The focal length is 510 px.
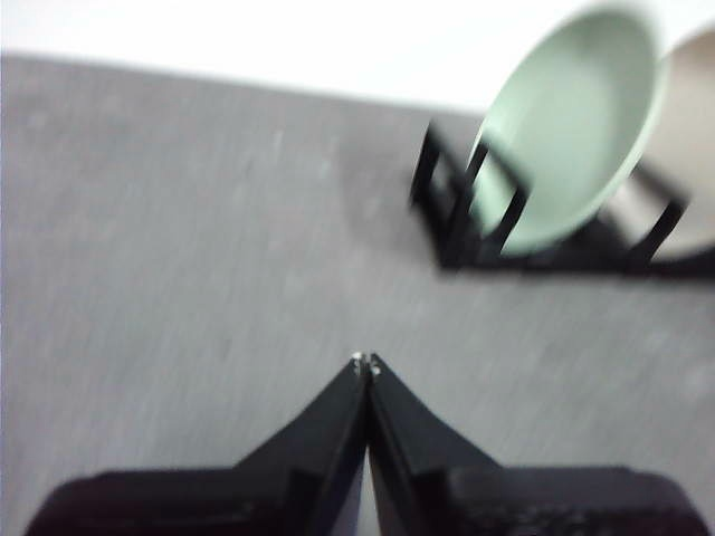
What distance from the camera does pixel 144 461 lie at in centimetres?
24.4

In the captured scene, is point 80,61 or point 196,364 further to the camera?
point 80,61

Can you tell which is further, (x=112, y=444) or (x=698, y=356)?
(x=698, y=356)

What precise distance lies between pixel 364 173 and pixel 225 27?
31.1cm

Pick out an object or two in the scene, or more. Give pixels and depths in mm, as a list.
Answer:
- rack [469, 223]: 405 mm

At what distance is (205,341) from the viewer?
1.029ft

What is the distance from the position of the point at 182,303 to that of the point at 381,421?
0.273 metres

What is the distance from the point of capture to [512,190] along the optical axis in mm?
427

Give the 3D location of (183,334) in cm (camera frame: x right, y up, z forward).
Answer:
(-11.3, -4.1, 31.5)

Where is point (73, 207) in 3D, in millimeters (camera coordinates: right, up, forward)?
(-232, 49, 405)

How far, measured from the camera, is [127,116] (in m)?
0.571

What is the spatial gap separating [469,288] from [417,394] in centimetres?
13.0

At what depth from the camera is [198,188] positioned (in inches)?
18.37

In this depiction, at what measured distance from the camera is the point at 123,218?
40.5 centimetres

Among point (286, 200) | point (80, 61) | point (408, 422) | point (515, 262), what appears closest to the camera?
point (408, 422)

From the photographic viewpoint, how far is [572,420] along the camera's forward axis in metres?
0.309

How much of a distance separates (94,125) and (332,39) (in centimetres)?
34.3

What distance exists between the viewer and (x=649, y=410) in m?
0.321
